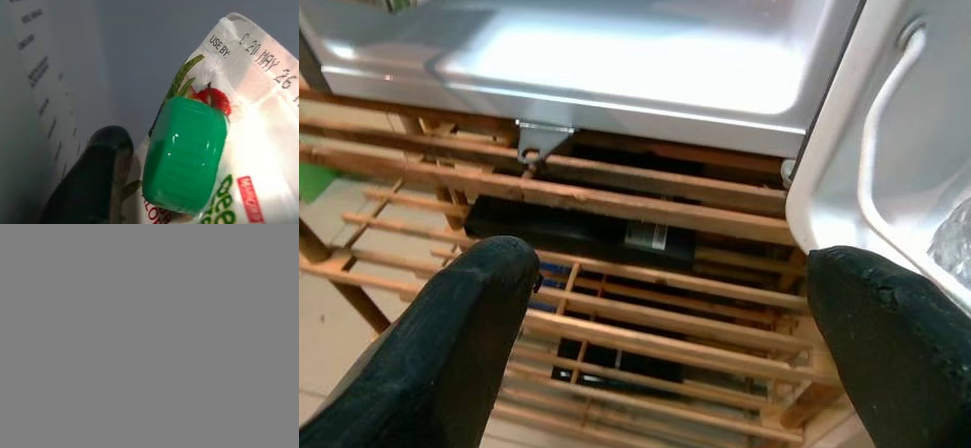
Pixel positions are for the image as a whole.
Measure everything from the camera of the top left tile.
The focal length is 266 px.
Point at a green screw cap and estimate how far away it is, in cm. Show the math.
Pixel: (184, 154)
Edges: (170, 210), (198, 101)
Size in the image = √((198 − 170)² + (210 − 101)²) = 113 px
True size ≈ 2.8 cm
Depth = focal length × true size ÷ size in the image = 266 × 2.8 ÷ 113 = 6.6 cm
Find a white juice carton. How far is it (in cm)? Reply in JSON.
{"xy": [257, 166], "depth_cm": 6.3}
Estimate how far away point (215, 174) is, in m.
0.063
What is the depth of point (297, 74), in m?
0.065
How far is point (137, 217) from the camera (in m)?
0.072
